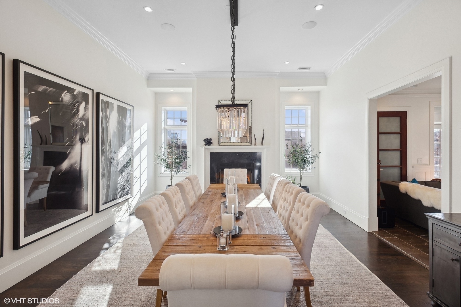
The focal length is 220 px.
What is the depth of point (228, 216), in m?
1.89
